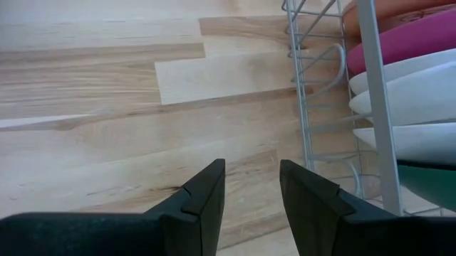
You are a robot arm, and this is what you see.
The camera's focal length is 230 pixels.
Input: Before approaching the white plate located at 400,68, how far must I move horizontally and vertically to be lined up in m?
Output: right by 0.114, then up by 0.041
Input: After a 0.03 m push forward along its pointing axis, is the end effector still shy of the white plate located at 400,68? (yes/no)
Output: yes
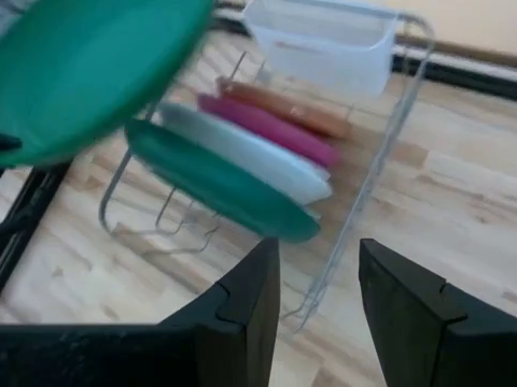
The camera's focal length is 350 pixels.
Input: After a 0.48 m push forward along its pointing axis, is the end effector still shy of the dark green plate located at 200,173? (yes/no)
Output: no
